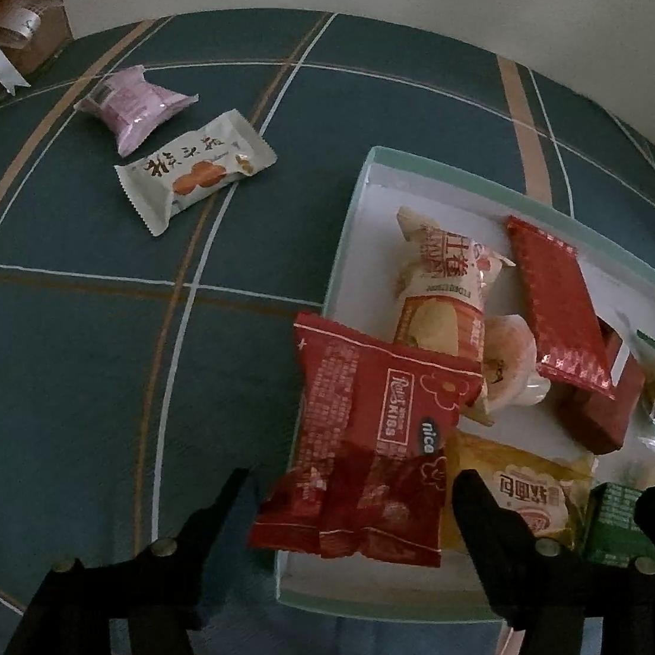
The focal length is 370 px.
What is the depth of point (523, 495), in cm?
12.5
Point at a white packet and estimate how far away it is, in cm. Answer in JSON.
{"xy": [197, 163], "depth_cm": 16.7}
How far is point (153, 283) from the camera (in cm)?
16.9
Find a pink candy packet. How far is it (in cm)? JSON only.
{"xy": [132, 104], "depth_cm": 15.6}
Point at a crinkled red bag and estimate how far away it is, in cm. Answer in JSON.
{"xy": [365, 484], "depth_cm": 11.0}
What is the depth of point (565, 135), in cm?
24.7
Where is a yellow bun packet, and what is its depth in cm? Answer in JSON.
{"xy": [547, 492], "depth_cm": 12.7}
